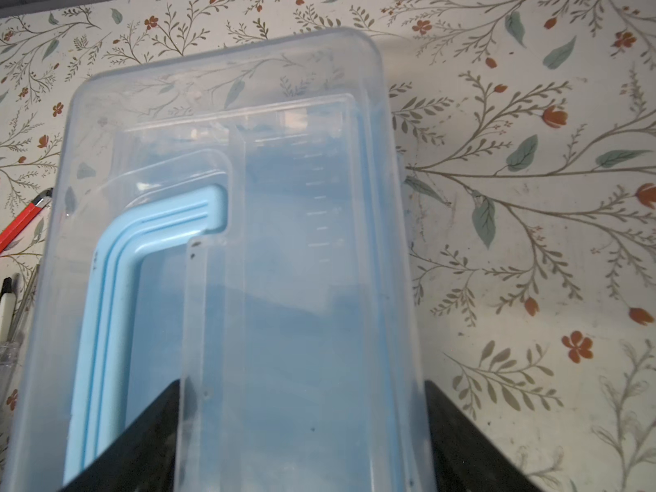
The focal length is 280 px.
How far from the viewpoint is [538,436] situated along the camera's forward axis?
0.588ft

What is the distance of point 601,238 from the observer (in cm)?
19.6

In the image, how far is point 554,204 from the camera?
8.01 inches

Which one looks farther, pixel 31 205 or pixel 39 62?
pixel 39 62

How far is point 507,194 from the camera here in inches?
8.22

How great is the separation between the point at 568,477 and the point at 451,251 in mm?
135

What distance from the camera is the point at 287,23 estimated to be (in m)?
0.269

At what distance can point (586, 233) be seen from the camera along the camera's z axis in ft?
0.647

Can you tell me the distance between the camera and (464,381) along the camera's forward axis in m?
0.190

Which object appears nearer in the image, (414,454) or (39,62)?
(414,454)

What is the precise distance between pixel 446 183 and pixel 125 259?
0.209 metres

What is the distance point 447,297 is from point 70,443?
0.657 ft

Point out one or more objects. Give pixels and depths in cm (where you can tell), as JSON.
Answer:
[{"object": "lid", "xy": [291, 255]}, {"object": "arched handle", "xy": [113, 298], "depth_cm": 9.3}]

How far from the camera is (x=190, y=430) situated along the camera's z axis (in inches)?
3.36

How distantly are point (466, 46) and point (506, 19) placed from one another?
3.7cm

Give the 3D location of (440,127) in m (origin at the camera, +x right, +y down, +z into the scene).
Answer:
(0.088, -0.088, 0.226)

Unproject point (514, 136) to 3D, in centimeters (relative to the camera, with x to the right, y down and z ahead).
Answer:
(13.8, -7.7, 21.6)

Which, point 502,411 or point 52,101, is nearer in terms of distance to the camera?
point 502,411
